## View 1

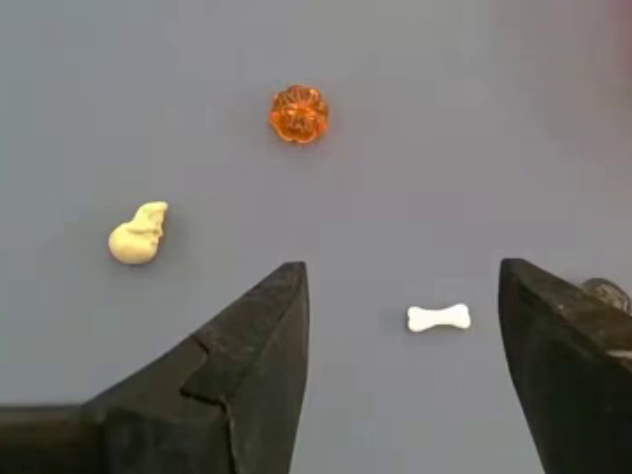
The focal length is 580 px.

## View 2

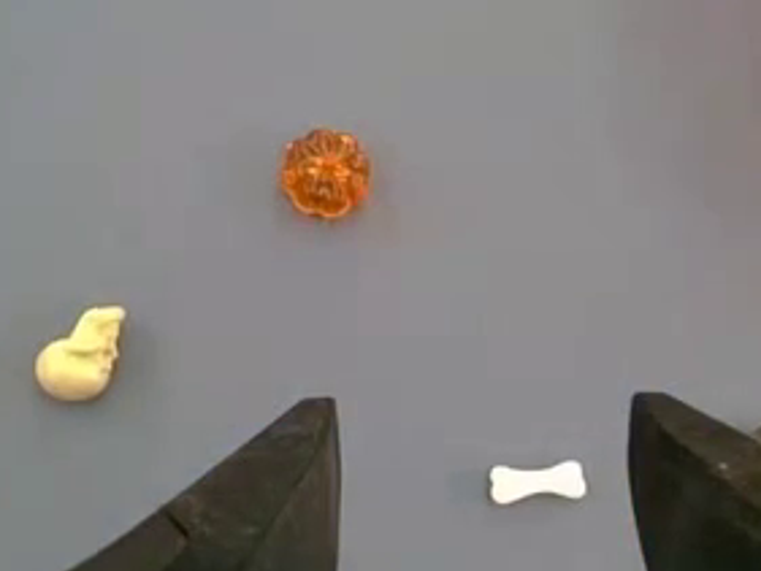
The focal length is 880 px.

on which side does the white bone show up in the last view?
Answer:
Right.
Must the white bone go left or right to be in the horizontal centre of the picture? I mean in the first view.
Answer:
Left.
